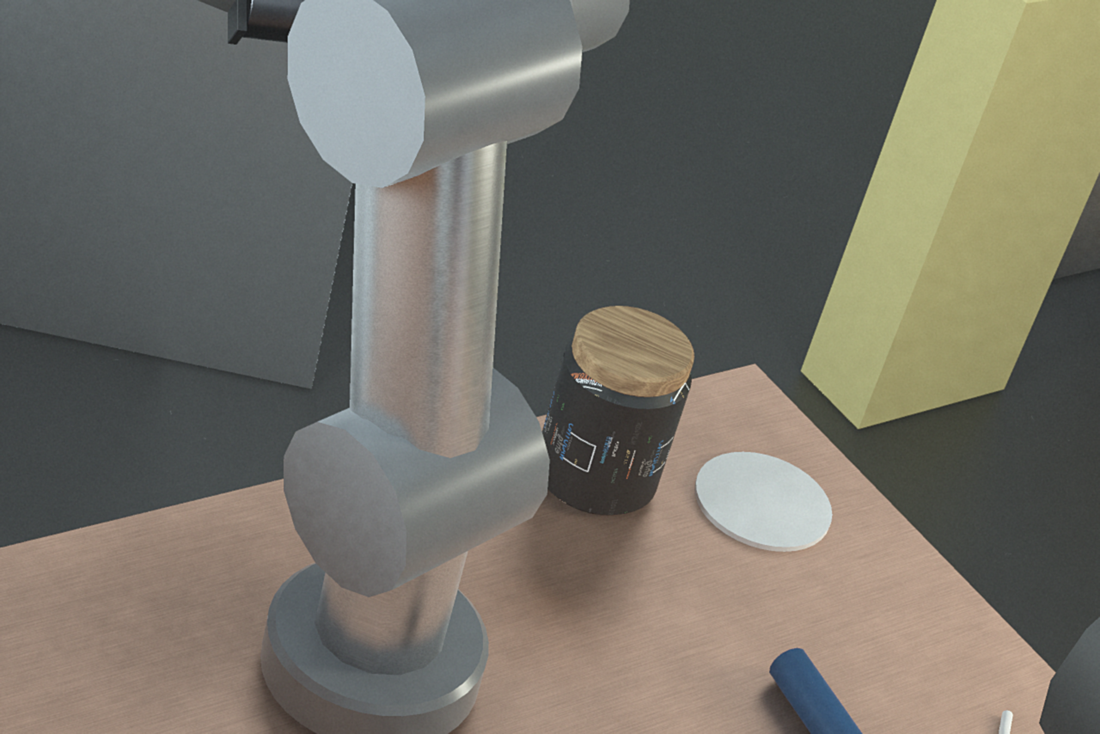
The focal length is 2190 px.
### Give me the range from the camera to the jar at (616, 409). Use m. Format: JSON
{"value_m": 1.33}

### what depth is the coaster at (763, 501) at
Use m. Format: JSON
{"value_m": 1.43}

### which is deeper the surface at (251, 462) or the surface at (547, 82)
Format: JSON
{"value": "surface at (251, 462)"}

### How far away does the surface at (388, 107) sit from the point where this was shot (m)? Format: JSON
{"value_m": 0.99}

### Can you tell me whether the surface at (547, 399) or the surface at (528, 550) is closer to the camera? Format: JSON
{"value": "surface at (528, 550)"}

### Estimate how far from the lens the surface at (440, 562) is. Use m. Format: JSON
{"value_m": 1.13}

